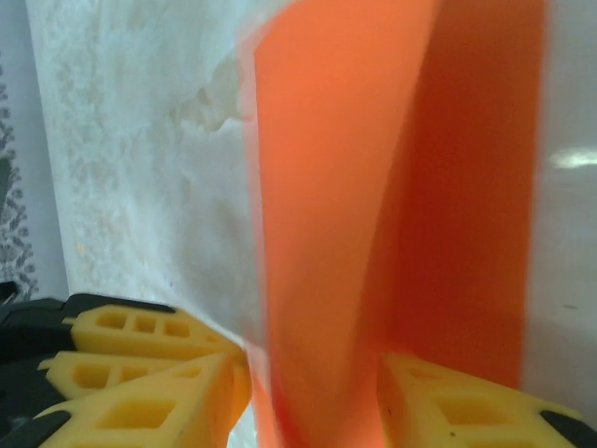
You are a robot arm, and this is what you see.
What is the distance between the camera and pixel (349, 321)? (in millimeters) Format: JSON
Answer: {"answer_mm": 122}
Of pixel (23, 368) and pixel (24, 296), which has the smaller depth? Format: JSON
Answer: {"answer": "pixel (23, 368)"}
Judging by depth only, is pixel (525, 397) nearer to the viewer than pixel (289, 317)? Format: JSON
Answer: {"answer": true}
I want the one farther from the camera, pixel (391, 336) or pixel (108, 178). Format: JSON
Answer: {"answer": "pixel (108, 178)"}
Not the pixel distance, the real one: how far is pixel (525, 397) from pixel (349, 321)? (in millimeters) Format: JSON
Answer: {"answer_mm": 60}
